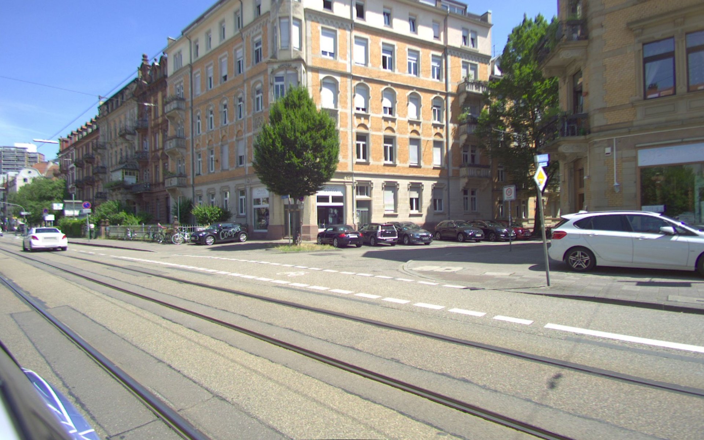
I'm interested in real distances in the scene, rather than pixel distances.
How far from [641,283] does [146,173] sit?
48057 millimetres

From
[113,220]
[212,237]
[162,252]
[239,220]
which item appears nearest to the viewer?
[162,252]

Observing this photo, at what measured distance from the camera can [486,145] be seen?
1247 inches

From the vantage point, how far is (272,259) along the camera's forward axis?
15235 millimetres

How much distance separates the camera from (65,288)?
334 inches

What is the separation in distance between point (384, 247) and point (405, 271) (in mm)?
11593

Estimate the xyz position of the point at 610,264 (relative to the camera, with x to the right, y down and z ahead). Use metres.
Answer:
(6.72, 1.13, 9.31)

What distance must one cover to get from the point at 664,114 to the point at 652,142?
0.92 m

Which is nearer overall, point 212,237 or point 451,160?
point 212,237

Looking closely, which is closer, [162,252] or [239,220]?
[162,252]

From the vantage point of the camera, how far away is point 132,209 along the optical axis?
41.5 metres

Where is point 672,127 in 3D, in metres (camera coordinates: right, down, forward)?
(11.01, -3.00, 12.35)

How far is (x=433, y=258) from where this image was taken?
1489cm

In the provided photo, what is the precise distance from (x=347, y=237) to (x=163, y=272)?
11458 mm

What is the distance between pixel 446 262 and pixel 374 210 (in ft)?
54.9

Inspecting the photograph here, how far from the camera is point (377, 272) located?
441 inches

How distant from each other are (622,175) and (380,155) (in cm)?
1843

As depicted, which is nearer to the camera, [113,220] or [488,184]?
[488,184]

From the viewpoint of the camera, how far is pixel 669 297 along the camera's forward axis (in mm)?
6661

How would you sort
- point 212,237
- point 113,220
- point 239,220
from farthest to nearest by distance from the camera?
point 113,220, point 239,220, point 212,237

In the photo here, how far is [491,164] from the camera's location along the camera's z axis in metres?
35.4

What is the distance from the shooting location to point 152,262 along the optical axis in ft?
47.3

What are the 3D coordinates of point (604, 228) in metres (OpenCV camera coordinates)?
(6.69, 0.25, 9.48)
